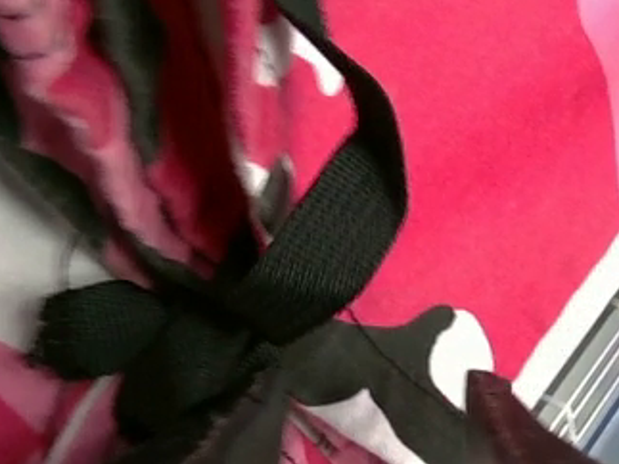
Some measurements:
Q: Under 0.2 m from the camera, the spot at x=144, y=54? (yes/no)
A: yes
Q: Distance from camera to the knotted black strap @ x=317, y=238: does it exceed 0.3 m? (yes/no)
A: no
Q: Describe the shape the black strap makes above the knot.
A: a curved loop
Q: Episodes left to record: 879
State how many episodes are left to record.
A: There are 879 episodes left to record.
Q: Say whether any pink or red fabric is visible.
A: Yes, pink and red fabric is visible.
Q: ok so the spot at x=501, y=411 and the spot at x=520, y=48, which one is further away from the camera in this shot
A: the spot at x=520, y=48
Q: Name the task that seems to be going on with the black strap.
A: tying or untying a strap
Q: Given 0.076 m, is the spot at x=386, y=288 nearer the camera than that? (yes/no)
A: no
